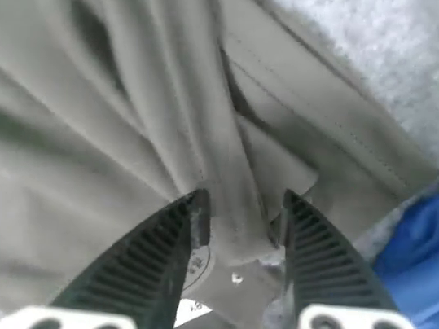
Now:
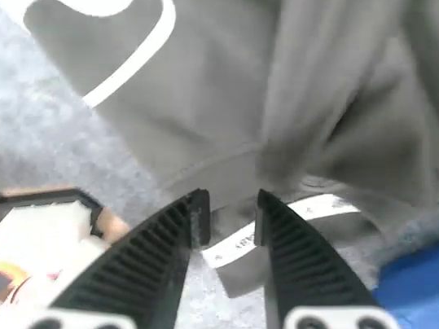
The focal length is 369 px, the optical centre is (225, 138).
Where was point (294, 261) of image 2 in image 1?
on the gripper
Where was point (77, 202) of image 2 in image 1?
out of view
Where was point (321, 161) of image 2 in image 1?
hidden
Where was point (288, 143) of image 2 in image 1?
hidden
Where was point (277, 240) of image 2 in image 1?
on the gripper
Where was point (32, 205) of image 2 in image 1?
out of view
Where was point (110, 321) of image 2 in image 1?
on the gripper
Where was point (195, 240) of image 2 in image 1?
on the gripper
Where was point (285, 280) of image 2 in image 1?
on the gripper
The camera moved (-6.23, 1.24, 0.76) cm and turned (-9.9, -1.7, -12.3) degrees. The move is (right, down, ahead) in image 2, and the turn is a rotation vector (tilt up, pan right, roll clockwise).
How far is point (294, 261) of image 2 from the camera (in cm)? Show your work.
Same point in image 1: it moves with the camera, so can't triangulate
Depth by eye ≈ 9.4 cm
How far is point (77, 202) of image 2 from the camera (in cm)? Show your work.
Same point in image 1: out of view, so can't triangulate
Depth by eye ≈ 20.5 cm
